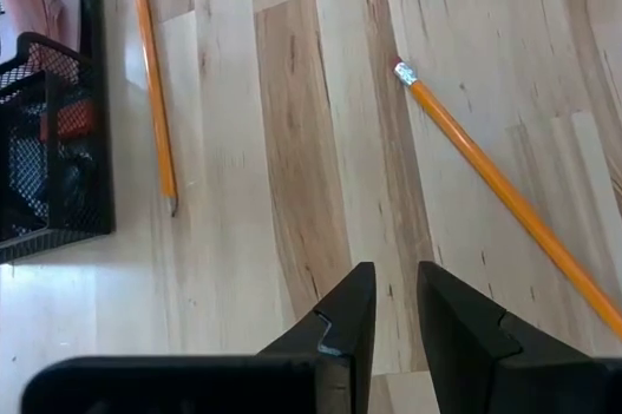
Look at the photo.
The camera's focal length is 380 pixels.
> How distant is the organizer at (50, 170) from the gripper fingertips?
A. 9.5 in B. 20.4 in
A
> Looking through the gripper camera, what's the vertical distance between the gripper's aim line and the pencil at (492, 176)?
0.3 in up
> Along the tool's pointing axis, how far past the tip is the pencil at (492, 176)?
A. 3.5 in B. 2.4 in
A
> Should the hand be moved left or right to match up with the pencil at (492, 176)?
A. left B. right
B
